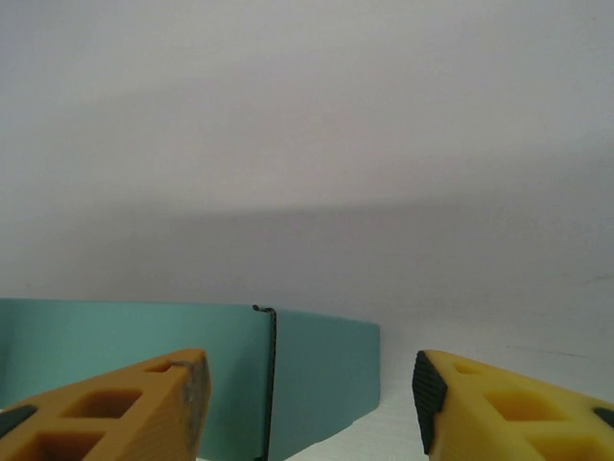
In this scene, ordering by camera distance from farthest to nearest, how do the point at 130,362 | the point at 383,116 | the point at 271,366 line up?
the point at 383,116
the point at 130,362
the point at 271,366

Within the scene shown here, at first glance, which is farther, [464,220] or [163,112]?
[163,112]

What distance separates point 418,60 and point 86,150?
30.7 cm

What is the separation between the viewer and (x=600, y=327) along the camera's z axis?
5.99 inches

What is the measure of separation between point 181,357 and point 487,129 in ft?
0.598

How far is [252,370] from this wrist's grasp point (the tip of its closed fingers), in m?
0.028

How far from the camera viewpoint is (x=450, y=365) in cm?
8.1

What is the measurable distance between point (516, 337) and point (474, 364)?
0.101 metres

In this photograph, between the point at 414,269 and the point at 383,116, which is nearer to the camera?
the point at 414,269

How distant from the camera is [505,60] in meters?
0.199

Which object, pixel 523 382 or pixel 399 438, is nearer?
pixel 523 382

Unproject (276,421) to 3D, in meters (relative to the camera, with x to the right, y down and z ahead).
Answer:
(-0.010, 0.056, 0.110)

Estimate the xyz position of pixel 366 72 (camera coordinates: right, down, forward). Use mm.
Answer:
(36, -99, 236)

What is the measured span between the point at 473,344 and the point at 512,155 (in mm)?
94

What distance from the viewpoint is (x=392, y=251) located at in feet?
0.652

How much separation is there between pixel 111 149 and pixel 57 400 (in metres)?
0.316

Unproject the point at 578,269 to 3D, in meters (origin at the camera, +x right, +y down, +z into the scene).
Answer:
(0.117, 0.017, 0.161)

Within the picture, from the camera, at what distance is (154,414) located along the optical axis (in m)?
0.065

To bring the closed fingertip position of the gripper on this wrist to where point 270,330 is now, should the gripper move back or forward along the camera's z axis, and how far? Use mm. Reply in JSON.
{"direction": "forward", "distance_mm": 23}

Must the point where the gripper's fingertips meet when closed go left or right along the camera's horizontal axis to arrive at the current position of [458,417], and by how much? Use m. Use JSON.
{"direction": "right", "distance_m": 0.026}

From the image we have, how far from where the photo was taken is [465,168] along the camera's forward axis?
193 millimetres

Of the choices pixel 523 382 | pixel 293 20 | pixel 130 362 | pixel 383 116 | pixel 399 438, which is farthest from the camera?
pixel 293 20

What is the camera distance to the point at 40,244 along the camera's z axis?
0.347 m

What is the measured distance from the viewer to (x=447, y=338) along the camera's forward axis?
0.176 m

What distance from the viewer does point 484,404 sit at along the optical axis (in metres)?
0.066

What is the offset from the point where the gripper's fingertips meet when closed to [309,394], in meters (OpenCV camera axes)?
(-0.001, 0.024, 0.041)

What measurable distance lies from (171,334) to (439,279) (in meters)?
0.125
